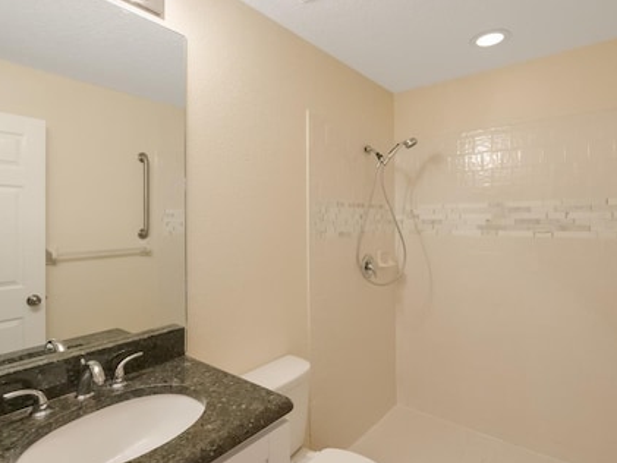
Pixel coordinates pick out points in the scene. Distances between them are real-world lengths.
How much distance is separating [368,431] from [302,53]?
2229 mm

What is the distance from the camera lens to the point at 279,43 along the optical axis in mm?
1693

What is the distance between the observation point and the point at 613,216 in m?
1.82

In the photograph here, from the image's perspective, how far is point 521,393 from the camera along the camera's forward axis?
2.12 m

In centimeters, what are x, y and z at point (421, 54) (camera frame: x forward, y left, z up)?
(198, -62, 98)

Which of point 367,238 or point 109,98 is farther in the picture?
point 367,238

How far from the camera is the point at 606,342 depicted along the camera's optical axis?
6.10ft

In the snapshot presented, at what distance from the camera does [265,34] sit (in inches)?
64.2

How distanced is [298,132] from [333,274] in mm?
781

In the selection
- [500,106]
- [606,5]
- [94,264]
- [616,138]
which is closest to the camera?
[94,264]

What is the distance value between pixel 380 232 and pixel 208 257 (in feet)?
4.31

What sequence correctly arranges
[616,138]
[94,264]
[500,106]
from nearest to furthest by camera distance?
1. [94,264]
2. [616,138]
3. [500,106]

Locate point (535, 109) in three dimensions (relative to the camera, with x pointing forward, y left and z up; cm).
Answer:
(201, -128, 69)

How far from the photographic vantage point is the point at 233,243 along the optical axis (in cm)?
152

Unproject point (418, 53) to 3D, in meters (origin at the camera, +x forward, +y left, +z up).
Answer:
(1.96, -0.60, 0.98)

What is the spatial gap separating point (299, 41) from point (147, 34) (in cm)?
81

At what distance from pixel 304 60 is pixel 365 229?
104cm

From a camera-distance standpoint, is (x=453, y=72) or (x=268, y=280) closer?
(x=268, y=280)

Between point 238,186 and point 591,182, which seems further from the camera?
point 591,182

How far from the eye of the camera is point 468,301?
228 centimetres

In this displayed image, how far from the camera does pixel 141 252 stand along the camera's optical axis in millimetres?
1262

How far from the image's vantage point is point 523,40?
180cm

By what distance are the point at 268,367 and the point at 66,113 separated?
1.22 metres
